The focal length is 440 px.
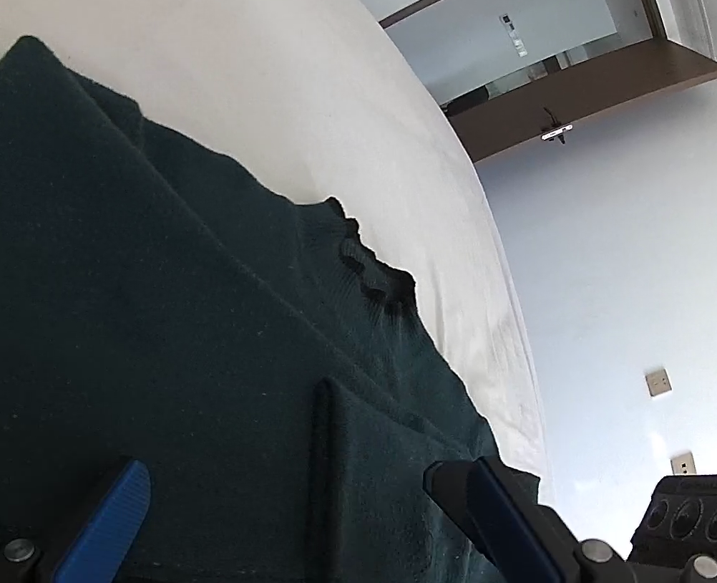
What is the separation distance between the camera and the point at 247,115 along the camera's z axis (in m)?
0.255

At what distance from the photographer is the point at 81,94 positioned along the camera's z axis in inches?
4.79

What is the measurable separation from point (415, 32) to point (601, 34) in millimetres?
1648

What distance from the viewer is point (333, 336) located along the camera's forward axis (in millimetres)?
214

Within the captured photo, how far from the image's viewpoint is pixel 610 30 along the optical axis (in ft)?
9.059

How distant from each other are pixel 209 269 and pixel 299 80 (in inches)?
10.44

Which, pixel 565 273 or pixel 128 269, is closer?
pixel 128 269

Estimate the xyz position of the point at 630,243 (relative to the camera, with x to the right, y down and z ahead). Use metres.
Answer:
(1.098, -0.218, 1.521)

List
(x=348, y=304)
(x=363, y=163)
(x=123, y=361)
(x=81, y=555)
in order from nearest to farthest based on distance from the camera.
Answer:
1. (x=81, y=555)
2. (x=123, y=361)
3. (x=348, y=304)
4. (x=363, y=163)

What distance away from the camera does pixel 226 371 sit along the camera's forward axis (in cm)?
14.3

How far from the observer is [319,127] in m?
0.342

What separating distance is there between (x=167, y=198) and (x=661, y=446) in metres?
1.536

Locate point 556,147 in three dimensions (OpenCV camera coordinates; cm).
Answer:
(99.2, -72.4, 195.6)

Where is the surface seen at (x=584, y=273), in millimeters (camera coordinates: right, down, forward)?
(903, -88, 1589)

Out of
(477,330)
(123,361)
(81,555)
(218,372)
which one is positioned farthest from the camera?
(477,330)

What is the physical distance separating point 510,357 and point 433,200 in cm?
26.9

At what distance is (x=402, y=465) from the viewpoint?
216 millimetres

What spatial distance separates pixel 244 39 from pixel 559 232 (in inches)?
68.15

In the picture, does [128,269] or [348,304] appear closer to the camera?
[128,269]

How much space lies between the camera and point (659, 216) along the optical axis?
4.882 ft

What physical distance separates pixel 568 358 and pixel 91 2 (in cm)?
163.8

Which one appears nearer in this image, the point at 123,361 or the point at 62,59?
the point at 123,361

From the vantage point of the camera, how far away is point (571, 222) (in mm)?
1729
